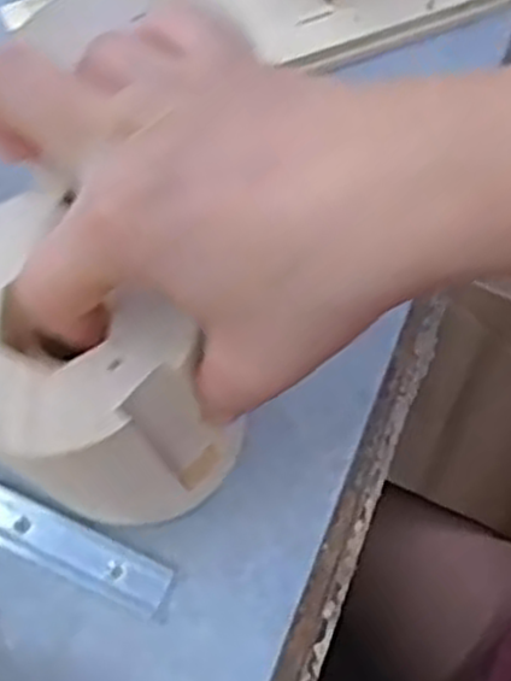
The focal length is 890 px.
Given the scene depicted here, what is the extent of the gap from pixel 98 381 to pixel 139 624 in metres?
0.120

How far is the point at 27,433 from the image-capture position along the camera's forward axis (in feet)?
0.782

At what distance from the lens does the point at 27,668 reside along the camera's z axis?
325 mm

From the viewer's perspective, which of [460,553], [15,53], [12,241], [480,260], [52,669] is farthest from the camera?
[460,553]

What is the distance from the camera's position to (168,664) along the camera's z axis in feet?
1.042

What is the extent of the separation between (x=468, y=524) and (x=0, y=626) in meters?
0.267

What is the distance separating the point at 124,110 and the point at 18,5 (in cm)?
20.9

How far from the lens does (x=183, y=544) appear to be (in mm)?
329

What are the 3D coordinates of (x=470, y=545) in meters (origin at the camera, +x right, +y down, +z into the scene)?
(0.121, 0.115, 0.491)

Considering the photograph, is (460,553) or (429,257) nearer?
(429,257)

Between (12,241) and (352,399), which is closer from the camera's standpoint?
(12,241)

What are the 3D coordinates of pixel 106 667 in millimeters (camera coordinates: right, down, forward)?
(-51, 115, 321)

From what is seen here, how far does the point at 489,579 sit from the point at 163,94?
35.9cm

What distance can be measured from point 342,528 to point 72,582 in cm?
10.1

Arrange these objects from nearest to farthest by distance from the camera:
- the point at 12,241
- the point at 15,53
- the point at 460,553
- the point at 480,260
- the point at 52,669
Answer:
the point at 480,260 < the point at 15,53 < the point at 12,241 < the point at 52,669 < the point at 460,553

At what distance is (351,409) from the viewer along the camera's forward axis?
0.339 m

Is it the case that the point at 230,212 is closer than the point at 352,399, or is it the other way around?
the point at 230,212

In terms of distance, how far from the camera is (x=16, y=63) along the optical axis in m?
0.227

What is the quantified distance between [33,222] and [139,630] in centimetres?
15.0

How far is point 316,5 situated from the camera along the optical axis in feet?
1.255

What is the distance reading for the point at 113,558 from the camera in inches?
13.01

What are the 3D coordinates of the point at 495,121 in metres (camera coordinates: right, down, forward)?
(0.052, -0.047, 0.187)

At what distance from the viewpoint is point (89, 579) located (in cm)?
32.7
